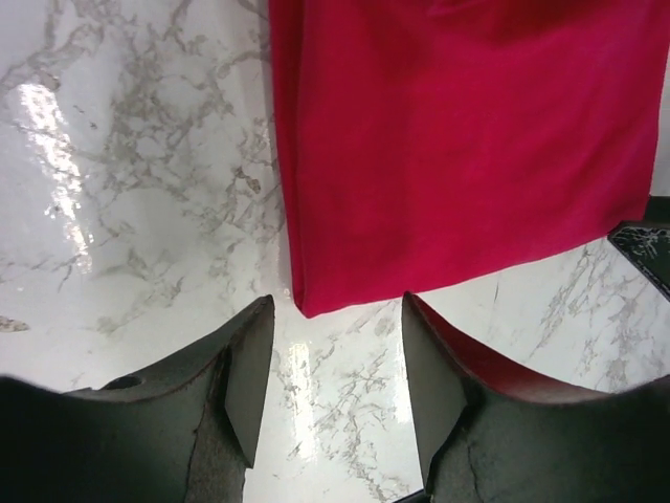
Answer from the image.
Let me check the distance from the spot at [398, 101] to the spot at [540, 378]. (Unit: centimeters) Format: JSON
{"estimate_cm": 11.3}
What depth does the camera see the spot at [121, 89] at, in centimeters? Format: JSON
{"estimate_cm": 13.4}
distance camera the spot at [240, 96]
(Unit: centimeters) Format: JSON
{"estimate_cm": 14.9}
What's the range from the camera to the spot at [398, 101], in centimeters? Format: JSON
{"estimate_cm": 15.4}
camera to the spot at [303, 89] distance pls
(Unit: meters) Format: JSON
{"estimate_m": 0.143}
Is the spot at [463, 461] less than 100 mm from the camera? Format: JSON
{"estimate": true}
